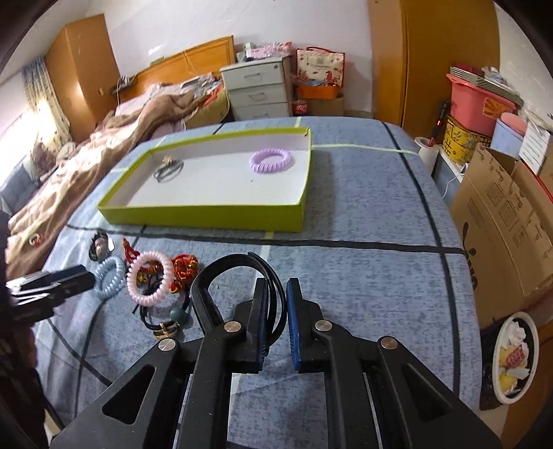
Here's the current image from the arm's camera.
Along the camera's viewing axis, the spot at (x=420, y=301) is 123mm out.
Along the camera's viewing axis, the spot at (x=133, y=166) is 282mm out.
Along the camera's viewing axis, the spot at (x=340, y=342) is 65mm out.
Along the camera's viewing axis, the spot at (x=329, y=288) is 145mm out.
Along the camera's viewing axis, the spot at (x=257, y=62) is 962mm out.
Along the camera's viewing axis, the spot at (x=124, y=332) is 136mm out.
